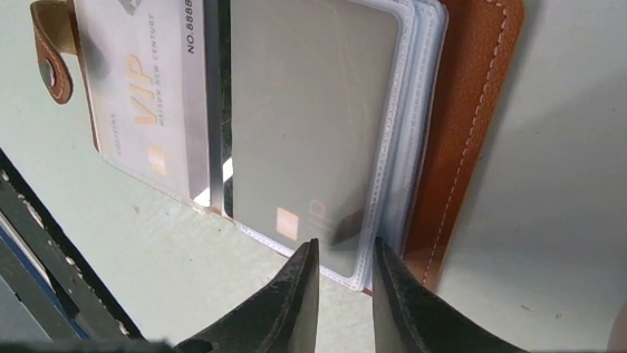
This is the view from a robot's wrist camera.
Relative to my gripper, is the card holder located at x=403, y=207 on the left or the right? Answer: Pretty sure it's right.
